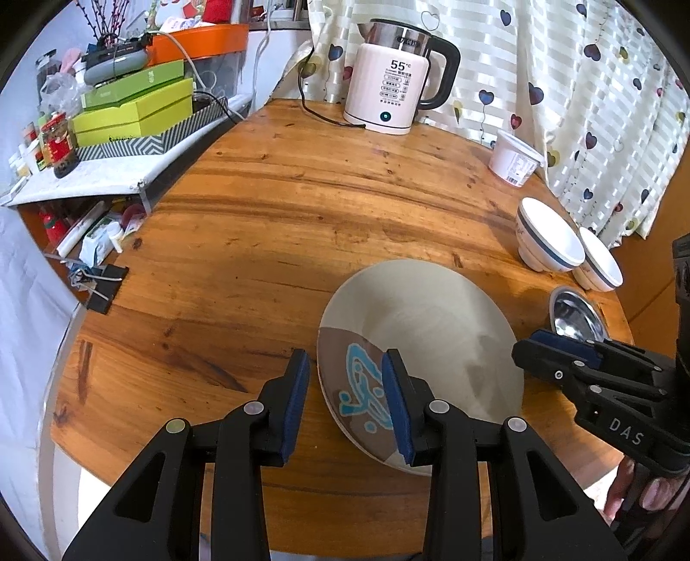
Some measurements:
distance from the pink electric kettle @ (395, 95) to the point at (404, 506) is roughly 22 inches
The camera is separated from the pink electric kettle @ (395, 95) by 15 inches.
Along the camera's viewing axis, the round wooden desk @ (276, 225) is 10 inches out.
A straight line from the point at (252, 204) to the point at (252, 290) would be 4 inches long.
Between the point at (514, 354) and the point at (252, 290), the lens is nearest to the point at (514, 354).
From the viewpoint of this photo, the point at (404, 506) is 5 inches away.
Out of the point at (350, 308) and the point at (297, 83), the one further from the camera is the point at (297, 83).
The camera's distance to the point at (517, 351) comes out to 5 inches.
